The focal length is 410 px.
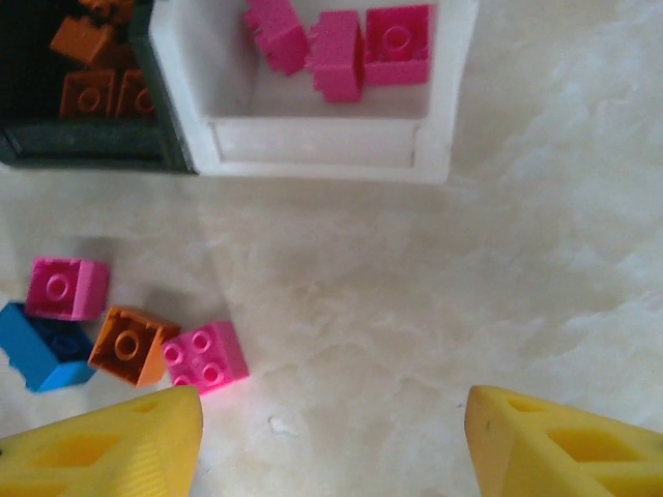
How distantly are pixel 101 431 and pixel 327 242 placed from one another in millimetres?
153

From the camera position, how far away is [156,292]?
228 millimetres

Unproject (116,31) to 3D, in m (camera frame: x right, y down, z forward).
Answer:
(-0.124, -0.128, 0.232)

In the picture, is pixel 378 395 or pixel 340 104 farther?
pixel 340 104

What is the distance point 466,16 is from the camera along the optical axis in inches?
5.38

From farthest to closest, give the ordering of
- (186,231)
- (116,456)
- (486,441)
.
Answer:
(186,231), (486,441), (116,456)

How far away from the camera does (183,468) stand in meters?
0.084

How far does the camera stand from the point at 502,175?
20.2 centimetres

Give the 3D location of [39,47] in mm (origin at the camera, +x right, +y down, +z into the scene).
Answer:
(-166, -117, 230)

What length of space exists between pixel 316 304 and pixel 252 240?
50 mm

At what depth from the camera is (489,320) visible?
19.2cm

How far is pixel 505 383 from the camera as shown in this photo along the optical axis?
0.611ft

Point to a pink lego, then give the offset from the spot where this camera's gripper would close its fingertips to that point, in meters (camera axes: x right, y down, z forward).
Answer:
(205,357), offset (-0.061, 0.015, 0.103)

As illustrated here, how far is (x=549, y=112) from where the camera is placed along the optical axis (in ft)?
0.663

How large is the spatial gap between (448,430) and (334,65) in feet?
0.585

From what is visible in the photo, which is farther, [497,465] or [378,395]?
[378,395]

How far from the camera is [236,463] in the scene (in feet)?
0.669

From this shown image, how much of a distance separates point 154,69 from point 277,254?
0.334ft
